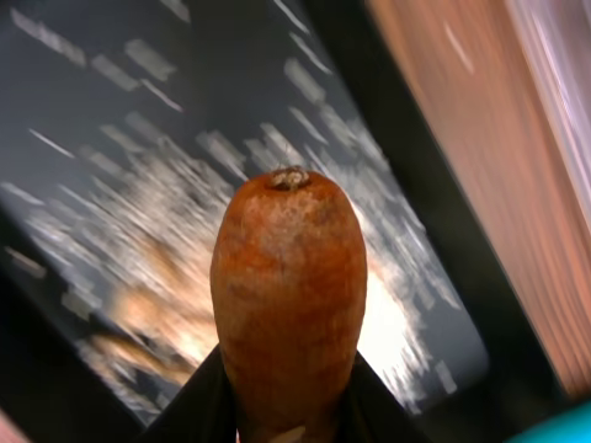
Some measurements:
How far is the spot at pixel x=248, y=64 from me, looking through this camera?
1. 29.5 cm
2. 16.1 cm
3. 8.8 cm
2
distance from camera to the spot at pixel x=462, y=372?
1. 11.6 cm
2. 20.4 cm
2
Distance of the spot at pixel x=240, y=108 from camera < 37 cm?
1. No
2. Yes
2
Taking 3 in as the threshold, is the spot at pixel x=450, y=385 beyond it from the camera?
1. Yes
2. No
1
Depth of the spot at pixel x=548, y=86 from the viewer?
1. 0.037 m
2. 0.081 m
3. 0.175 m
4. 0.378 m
3
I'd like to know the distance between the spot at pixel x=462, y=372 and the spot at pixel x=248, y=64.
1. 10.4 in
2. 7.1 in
2
